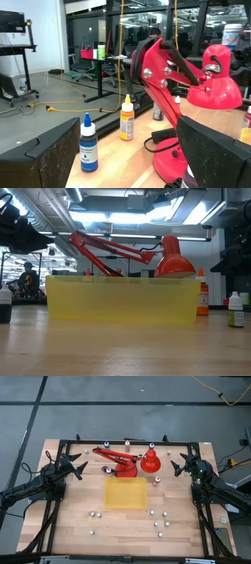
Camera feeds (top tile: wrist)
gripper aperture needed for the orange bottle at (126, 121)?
0.036 metres

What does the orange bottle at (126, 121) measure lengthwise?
0.120 metres

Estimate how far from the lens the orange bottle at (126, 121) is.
0.425 metres

